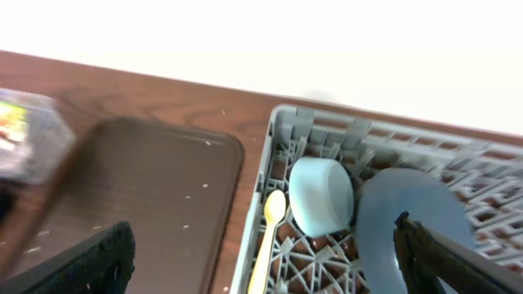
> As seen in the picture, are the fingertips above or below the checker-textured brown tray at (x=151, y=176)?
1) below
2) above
1)
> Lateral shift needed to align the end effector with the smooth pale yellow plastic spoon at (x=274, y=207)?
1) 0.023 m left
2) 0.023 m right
2)
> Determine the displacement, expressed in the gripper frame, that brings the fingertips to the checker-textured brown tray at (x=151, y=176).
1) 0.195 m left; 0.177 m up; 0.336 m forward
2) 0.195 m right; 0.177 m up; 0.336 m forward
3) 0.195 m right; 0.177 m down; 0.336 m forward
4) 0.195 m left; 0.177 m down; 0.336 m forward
4)
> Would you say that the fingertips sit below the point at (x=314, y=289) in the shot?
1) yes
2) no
2)
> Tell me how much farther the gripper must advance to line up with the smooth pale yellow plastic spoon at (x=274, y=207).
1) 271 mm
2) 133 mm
1)
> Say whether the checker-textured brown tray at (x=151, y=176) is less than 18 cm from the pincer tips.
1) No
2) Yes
1)
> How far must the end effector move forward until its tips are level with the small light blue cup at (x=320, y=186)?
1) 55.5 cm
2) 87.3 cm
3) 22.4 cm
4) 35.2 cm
3)
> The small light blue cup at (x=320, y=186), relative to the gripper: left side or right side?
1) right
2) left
1)
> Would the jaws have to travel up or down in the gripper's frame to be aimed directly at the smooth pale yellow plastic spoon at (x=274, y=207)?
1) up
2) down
2)
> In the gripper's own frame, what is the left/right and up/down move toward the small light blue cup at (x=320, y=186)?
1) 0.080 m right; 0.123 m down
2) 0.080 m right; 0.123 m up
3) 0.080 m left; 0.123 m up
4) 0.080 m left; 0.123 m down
1)
